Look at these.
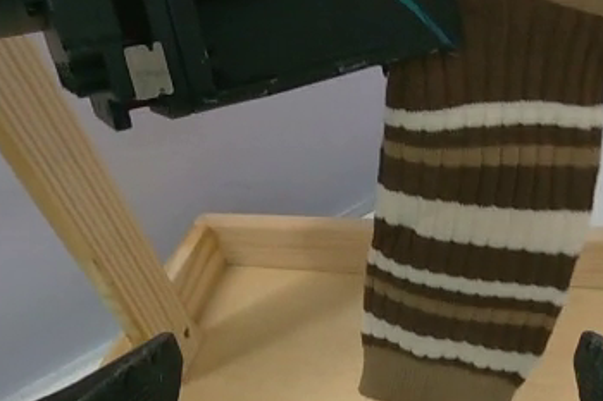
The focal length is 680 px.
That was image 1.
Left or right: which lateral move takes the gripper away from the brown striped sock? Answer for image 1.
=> left
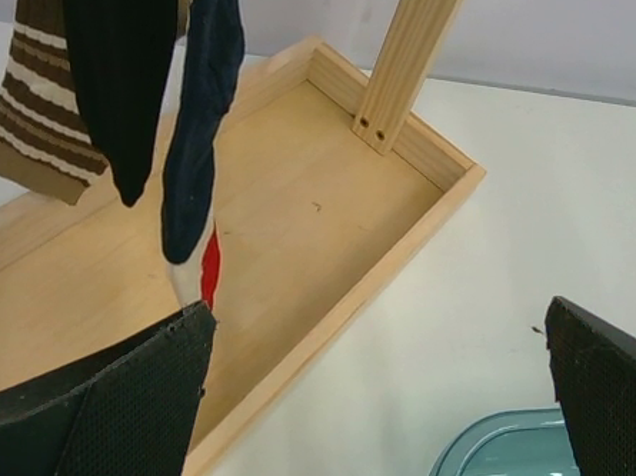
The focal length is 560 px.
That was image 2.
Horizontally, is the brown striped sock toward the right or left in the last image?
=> left
